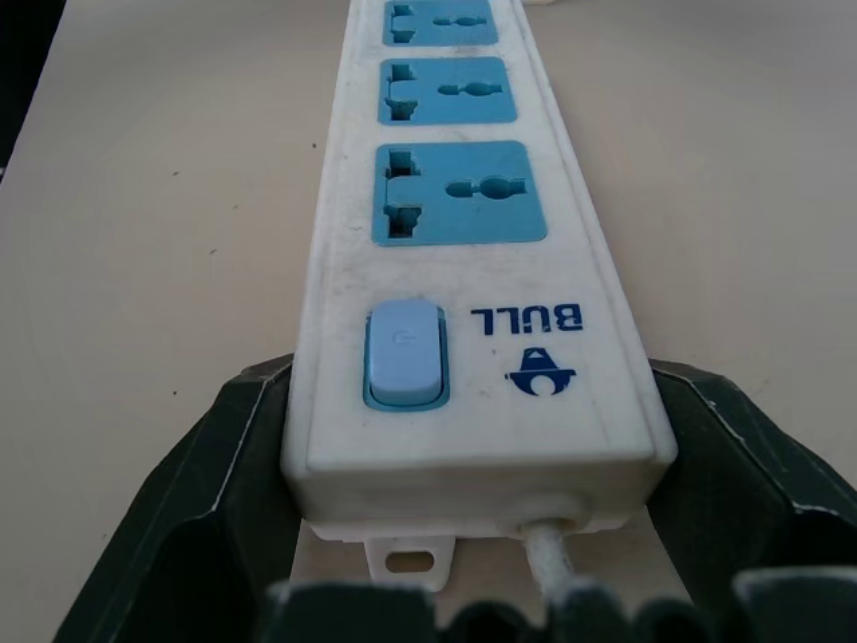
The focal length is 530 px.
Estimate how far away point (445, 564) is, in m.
0.091
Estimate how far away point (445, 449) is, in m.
0.070
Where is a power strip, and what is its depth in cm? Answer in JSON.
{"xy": [474, 394], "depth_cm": 7.5}
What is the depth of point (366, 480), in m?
0.071
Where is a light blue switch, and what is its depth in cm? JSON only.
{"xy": [406, 371], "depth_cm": 7.4}
